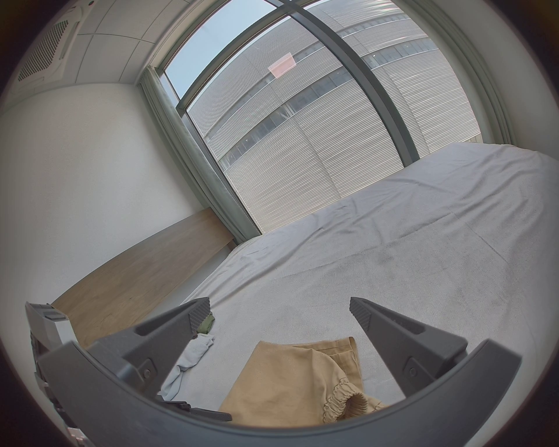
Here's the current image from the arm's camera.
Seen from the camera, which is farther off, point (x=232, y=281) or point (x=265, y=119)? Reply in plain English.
Depth comparison of point (x=232, y=281) and point (x=265, y=119): the farther is point (x=265, y=119).

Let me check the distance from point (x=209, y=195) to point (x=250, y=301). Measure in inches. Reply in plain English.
The direct distance between point (x=209, y=195) and point (x=250, y=301) works out to 43.7 inches.

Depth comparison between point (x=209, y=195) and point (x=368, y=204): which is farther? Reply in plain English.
Comparing point (x=209, y=195) with point (x=368, y=204), the object at greater depth is point (x=209, y=195).

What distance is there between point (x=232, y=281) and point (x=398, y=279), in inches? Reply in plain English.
Going straight from point (x=232, y=281) to point (x=398, y=279) covers 27.2 inches.

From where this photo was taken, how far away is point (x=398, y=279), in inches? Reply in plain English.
By my estimate, point (x=398, y=279) is 9.3 inches from the camera.

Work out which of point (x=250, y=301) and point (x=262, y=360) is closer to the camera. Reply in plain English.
Measured from the camera, the closer of point (x=250, y=301) and point (x=262, y=360) is point (x=262, y=360).

